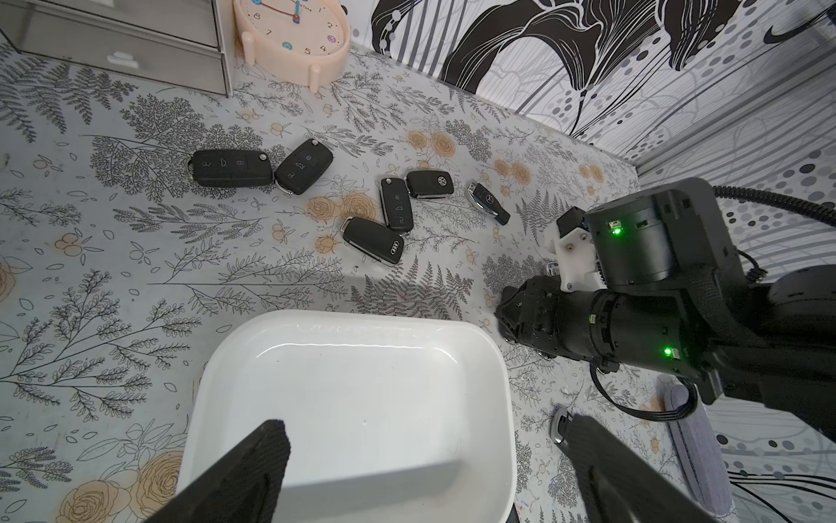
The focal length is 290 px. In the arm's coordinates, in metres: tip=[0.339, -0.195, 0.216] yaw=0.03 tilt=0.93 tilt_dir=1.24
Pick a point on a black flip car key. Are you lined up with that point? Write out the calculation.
Black flip car key: pixel (393, 186)
Where the gripper would land if lowered straight down: (325, 403)
Offset right in the picture ≈ 0.051 m
Offset up in the picture ≈ 0.223 m
Picture right, in the arm's axes = (cos(yaw), sin(yaw)) = (cos(0.03), sin(0.03)) = (1.000, 0.030)
Picture up, in the arm's axes = (-sin(yaw), cos(yaw)) = (-0.030, 1.000)
Move = offset right × picture right + offset up × picture up = 0.051 × (1.000, 0.030) + 0.223 × (-0.030, 1.000) = (0.044, 0.225) m
Goal = tip + move = (0.339, -0.195) + (0.044, 0.225) = (0.383, 0.030) m
Length of the move = √(0.044² + 0.225²) = 0.229 m
Lined up (within 0.02 m)? 0.229 ≥ 0.02, so no
